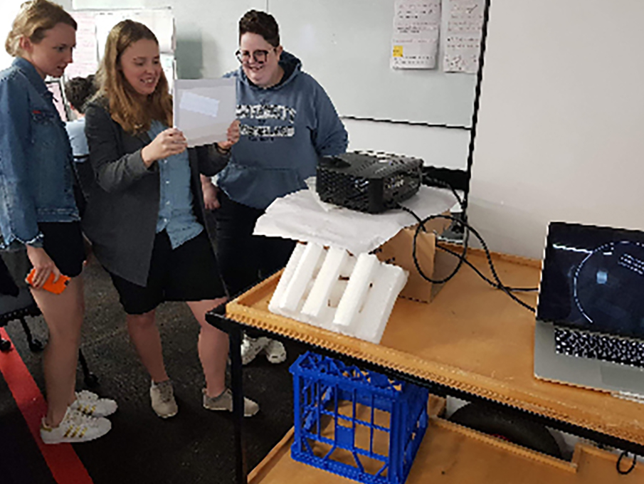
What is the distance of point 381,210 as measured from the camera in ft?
4.05

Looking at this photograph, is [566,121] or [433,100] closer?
[566,121]

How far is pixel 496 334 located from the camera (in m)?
1.13

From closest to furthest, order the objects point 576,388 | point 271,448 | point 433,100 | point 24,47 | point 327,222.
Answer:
point 576,388 < point 327,222 < point 24,47 < point 271,448 < point 433,100

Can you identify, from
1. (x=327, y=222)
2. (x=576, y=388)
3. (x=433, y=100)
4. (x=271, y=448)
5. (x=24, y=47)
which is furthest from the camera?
(x=433, y=100)

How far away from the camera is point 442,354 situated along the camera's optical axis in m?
1.06

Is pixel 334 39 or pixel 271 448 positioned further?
pixel 334 39

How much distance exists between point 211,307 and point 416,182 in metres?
0.90

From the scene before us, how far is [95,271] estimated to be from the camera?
3462 millimetres

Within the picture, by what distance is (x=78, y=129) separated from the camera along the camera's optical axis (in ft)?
7.86

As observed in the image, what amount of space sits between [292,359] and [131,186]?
115 cm

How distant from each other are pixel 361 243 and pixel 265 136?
3.25 ft

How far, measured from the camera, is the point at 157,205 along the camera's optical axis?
5.56 feet

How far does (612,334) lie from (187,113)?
1159mm

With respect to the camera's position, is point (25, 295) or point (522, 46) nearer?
point (522, 46)

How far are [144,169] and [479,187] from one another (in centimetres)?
96

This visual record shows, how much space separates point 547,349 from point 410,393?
44 cm

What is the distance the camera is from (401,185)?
50.6 inches

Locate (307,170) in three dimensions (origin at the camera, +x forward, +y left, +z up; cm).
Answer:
(209, 5, 27)

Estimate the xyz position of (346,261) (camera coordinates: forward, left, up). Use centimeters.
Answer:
(118, -5, -4)

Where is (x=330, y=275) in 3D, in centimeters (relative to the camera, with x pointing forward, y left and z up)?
(115, -2, -7)

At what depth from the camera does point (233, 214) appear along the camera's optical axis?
6.93ft

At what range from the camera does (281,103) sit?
79.8 inches
